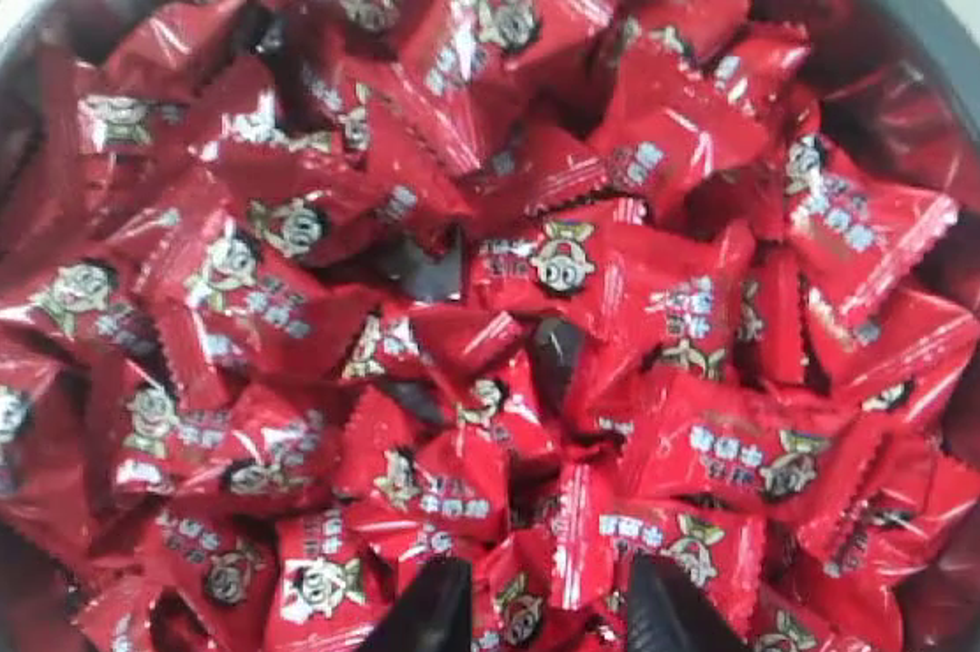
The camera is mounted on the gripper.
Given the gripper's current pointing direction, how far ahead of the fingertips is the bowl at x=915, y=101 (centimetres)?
6.2
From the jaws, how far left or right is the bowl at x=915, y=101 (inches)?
right: 2.6
